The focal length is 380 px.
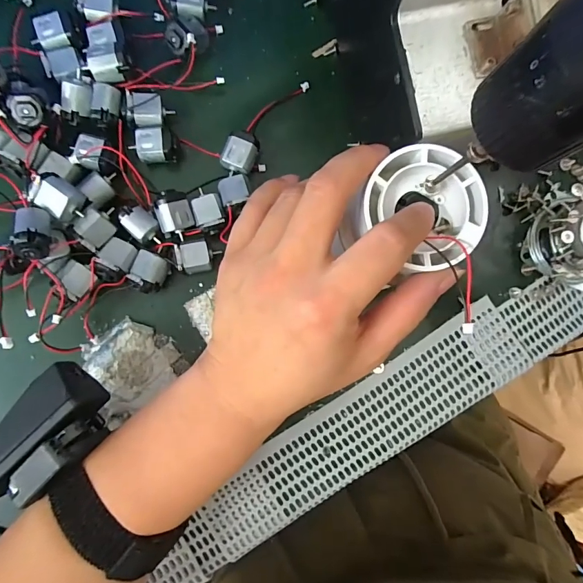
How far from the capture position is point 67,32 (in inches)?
8.62

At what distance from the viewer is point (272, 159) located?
24.6 centimetres

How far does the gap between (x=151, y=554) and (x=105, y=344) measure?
4.51 inches

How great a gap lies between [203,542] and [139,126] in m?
0.255

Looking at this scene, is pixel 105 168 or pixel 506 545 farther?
pixel 506 545

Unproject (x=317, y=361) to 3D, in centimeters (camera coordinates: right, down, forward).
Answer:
(1.0, 2.7, 15.0)

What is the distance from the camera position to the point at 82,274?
219 mm

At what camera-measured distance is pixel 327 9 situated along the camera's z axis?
0.810ft

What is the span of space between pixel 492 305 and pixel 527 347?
0.114ft

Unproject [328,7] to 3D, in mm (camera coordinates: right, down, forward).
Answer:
(23, -180, 247)

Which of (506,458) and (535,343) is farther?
(506,458)

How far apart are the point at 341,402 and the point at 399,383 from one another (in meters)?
0.040

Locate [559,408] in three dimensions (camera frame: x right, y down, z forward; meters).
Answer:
(0.530, 0.232, 0.768)

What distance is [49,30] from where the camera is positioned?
0.216 m

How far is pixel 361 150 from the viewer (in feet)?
0.531

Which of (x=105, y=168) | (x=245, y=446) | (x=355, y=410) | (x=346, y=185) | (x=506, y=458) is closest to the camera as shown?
(x=346, y=185)

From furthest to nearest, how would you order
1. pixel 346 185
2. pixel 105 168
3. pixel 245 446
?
pixel 105 168, pixel 245 446, pixel 346 185

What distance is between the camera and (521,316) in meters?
0.255

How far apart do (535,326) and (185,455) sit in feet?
0.753

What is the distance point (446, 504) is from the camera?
0.950ft

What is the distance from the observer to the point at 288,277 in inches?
5.93

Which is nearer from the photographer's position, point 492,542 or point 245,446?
point 245,446

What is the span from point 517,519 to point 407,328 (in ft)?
0.763
